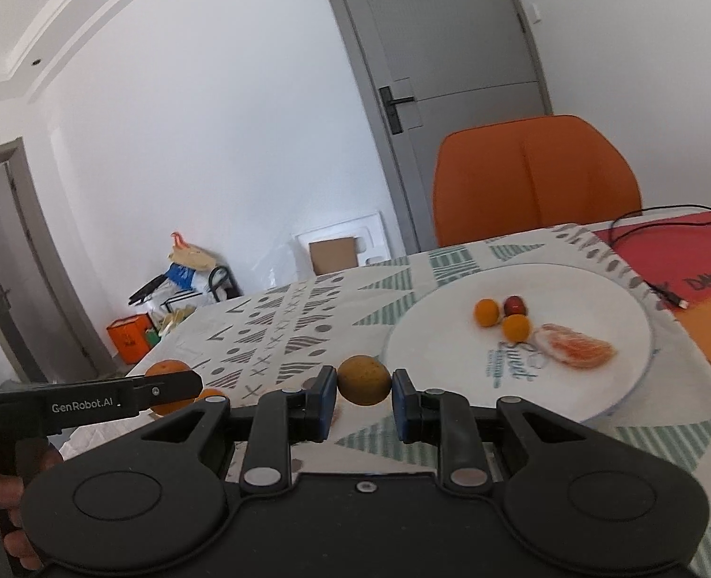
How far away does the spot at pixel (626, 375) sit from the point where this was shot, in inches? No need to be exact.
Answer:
About 7in.
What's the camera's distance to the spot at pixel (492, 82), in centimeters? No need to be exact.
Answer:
About 133cm.
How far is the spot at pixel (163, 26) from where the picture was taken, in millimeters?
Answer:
About 1362mm.
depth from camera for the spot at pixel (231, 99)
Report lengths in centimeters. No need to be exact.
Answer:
About 154cm.
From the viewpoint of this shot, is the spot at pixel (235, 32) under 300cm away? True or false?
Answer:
True.
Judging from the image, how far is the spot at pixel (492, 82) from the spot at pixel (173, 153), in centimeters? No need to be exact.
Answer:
About 170cm.
